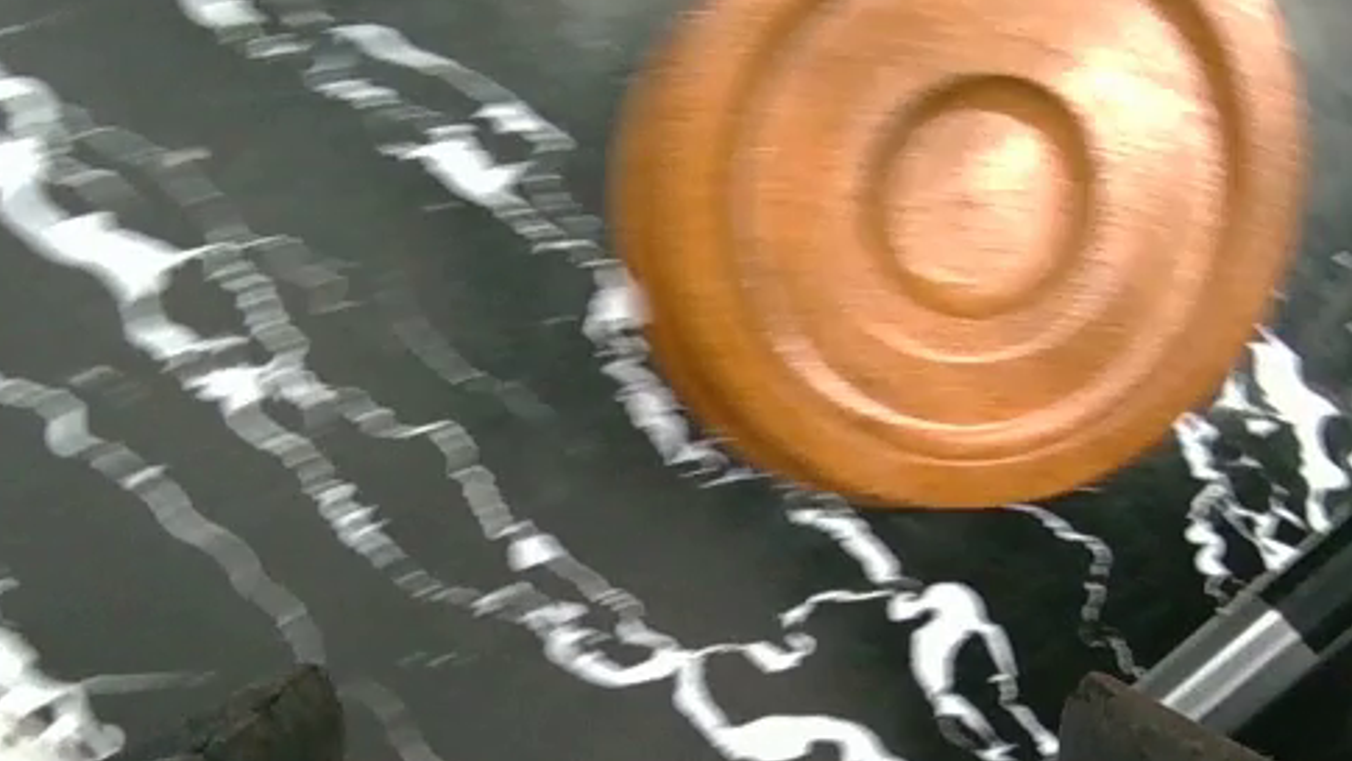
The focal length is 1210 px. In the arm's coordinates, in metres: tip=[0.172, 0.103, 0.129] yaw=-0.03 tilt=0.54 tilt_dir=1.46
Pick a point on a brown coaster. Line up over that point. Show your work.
Brown coaster: at (963, 137)
Spot straight below the gripper: (678, 457)
Gap right in the image ≈ 0.048 m
Gap up in the image ≈ 0.063 m
Image right, in the arm's axes = (cos(yaw), sin(yaw)) = (cos(-0.03), sin(-0.03)) = (1.000, -0.030)
Image up, in the arm's axes = (-sin(yaw), cos(yaw)) = (0.030, 1.000)
Move = gap right × image right + gap up × image up = 0.048 × (1.000, -0.030) + 0.063 × (0.030, 1.000) = (0.050, 0.062) m
Target = tip + move = (0.172, 0.103) + (0.050, 0.062) = (0.222, 0.165) m
Length of the move = √(0.050² + 0.062²) = 0.080 m
Lined up already (within 0.02 m)? 0.080 ≥ 0.02, so no
